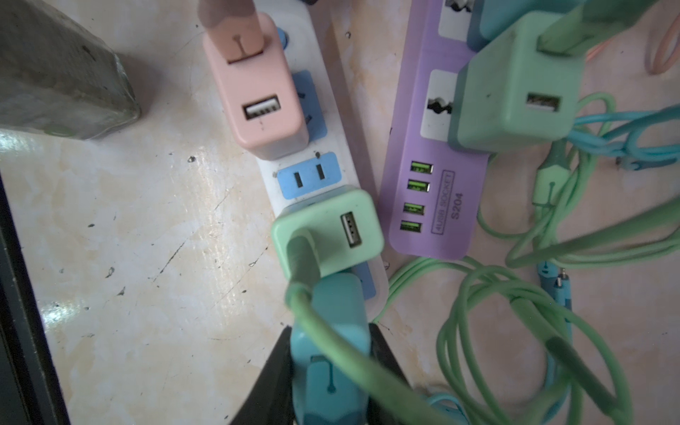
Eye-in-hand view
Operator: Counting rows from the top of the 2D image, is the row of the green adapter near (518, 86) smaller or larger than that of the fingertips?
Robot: smaller
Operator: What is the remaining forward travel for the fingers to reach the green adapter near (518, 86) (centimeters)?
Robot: 3.0 cm
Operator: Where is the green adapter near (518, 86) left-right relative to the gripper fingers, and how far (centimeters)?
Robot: 6.8 cm right
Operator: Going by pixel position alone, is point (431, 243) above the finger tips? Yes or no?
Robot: yes
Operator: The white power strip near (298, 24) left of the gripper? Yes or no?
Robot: yes
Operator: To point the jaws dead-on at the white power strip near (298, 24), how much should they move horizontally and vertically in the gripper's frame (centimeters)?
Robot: 1.4 cm left; 10.9 cm up
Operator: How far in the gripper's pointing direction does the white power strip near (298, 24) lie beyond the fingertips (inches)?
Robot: 3.4 in
